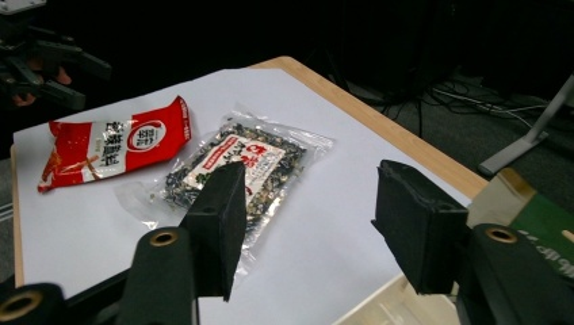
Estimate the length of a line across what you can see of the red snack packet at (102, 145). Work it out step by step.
True size ≈ 20.5 cm
Edges: (51, 155), (190, 129)
Apparent size = √((190 − 51)² + (155 − 129)²) = 141 px
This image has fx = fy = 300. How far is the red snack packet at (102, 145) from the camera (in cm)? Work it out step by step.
Distance = focal length × true size ÷ apparent size = 300 × 20.5 ÷ 141 = 43.6 cm
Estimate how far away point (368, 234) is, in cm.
35.9
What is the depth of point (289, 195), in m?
0.40
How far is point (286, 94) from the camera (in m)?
0.59
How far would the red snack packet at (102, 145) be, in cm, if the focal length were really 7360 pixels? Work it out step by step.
Distance = focal length × true size ÷ apparent size = 7360 × 20.5 ÷ 141 = 1070.1 cm
